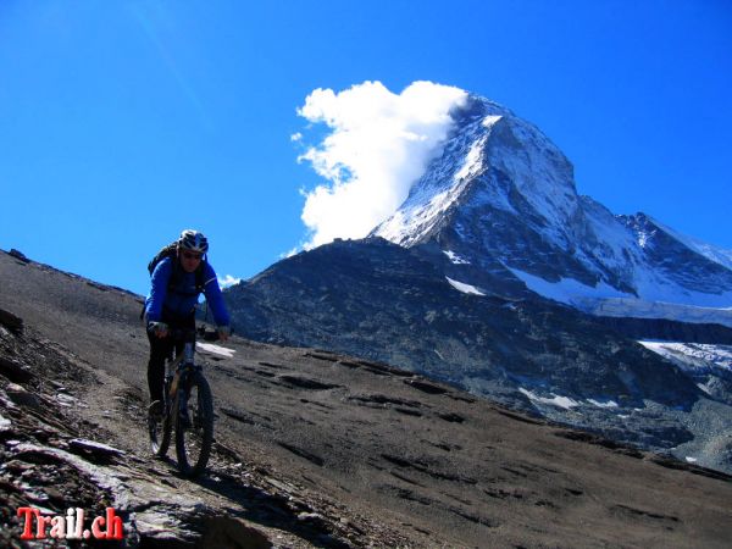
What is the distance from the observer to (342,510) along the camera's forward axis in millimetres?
9680

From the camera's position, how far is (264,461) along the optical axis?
41.1ft

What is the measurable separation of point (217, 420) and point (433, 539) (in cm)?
1147

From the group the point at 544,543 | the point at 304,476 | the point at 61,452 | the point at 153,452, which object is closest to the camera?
the point at 61,452

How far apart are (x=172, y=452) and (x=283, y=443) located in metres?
15.7

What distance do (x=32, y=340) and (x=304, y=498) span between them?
878 cm

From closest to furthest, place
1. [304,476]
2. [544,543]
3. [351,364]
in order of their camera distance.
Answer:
1. [304,476]
2. [544,543]
3. [351,364]

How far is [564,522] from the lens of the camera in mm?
26625

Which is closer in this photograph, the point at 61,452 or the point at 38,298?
the point at 61,452

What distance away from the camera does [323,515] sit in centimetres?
801

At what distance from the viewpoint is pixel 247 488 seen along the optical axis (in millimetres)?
7586

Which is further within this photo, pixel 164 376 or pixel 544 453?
pixel 544 453

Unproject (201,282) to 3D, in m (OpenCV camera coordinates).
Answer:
(-1.76, 0.09, 7.75)

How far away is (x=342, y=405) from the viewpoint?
37250 millimetres

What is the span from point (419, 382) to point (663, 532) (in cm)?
1995

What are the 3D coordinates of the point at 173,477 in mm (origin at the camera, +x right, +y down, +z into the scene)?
(-1823, 1927, 6852)

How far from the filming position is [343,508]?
33.2 ft

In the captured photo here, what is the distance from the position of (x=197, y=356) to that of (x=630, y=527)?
23.7 meters

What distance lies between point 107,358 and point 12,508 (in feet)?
82.2

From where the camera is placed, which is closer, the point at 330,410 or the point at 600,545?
the point at 600,545

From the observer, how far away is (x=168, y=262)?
7527mm

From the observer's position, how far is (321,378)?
4312 cm

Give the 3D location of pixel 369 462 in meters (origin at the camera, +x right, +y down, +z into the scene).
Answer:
(0.11, 6.63, 25.42)
